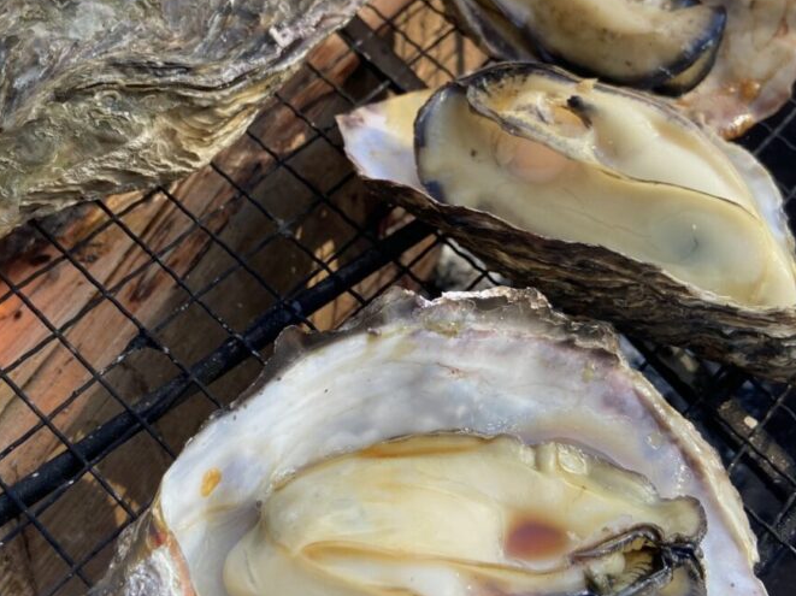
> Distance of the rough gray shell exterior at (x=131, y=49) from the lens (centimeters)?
31.7cm
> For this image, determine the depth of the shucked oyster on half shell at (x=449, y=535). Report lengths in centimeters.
28.3cm
